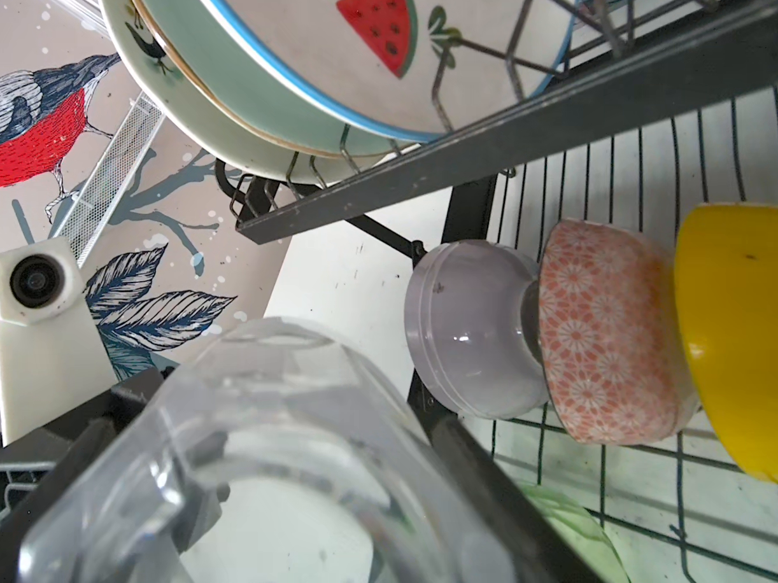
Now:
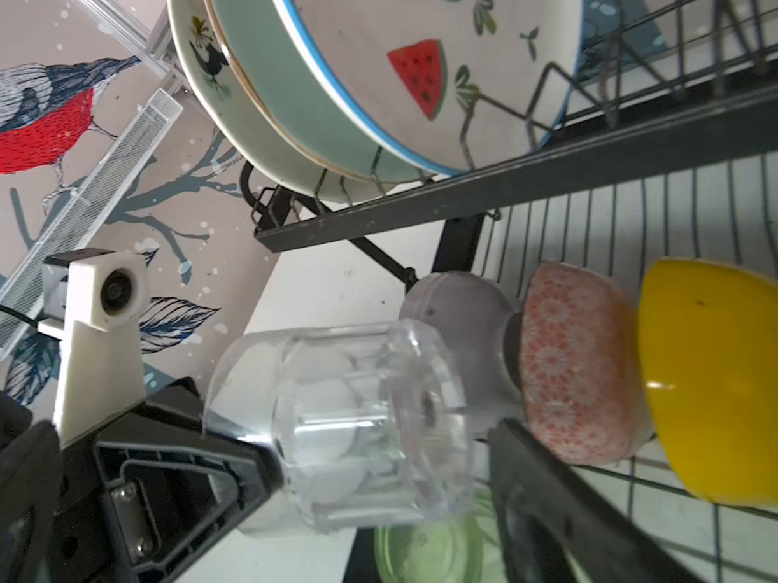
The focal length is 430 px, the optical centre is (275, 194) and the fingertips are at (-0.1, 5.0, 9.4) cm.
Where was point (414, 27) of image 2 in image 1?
out of view
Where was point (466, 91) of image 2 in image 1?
[442, 37]
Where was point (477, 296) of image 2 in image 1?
[490, 266]
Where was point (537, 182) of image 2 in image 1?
[528, 138]
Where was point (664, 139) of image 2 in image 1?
[691, 63]
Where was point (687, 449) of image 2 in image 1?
[739, 425]
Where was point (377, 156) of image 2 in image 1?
[345, 129]
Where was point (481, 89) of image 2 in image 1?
[462, 33]
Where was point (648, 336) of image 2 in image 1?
[686, 298]
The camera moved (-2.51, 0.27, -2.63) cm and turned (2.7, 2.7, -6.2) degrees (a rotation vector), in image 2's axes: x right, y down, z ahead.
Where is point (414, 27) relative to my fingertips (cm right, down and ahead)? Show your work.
Same point in image 1: out of view, so can't triangulate
Depth ≈ 17.7 cm
Right of the camera ≈ 5.8 cm
Down from the camera ≈ -6.5 cm
From the fingertips = (right, down, depth) − fingertips = (5.8, -6.5, 17.7) − (-0.1, 5.0, 9.4) = (5.9, -11.5, 8.3) cm
If I closed now, would that point be between the fingertips? no
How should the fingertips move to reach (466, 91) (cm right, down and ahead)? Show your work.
Same point in image 1: (442, 37)
Lens distortion: small
Without the rotation = (442, 37) rotated by (-2.7, -2.7, 6.2) degrees = (431, 79)
Disparity in x = 431 − 466 = -35 px
Pixels from centre = 431 − 275 = 156 px
Depth = (focal length × move right − pixels from centre × move ahead) ÷ disparity = (430 × (-2.51) − 156 × (-2.63)) ÷ (-35) = (-1079.3 − (-410.28)) ÷ (-35) = -669.02 ÷ (-35) = 19.1 cm
Right of the camera ≈ 8.5 cm
Down from the camera ≈ -4.3 cm
From the fingertips = (right, down, depth) − fingertips = (8.5, -4.3, 19.1) − (-0.1, 5.0, 9.4) = (8.6, -9.3, 9.7) cm
If I closed now, would that point be between the fingertips? no
